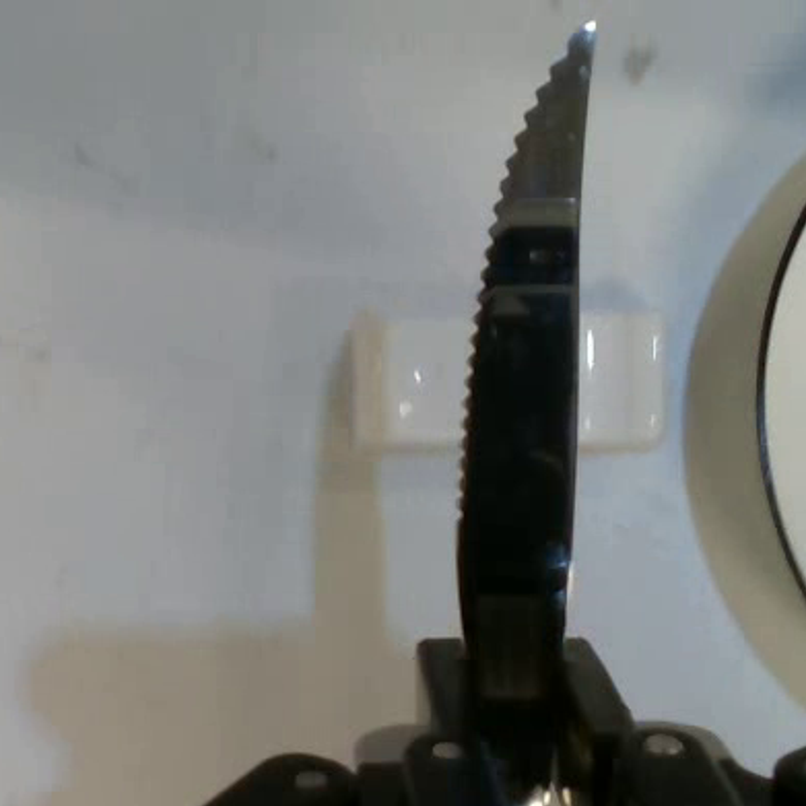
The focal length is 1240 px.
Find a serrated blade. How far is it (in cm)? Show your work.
Location: (518, 458)
Edges: (470, 365), (577, 371)
Size in pixels = sqrt((577 - 470)**2 + (371 - 365)**2) = 107 px
Real size ~ 1.3 cm
Distance = focal length * real size / size in pixels = 1240 * 1.3 / 107 = 15.1 cm
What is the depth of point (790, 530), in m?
0.284
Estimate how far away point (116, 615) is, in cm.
33.2
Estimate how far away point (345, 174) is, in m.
0.324
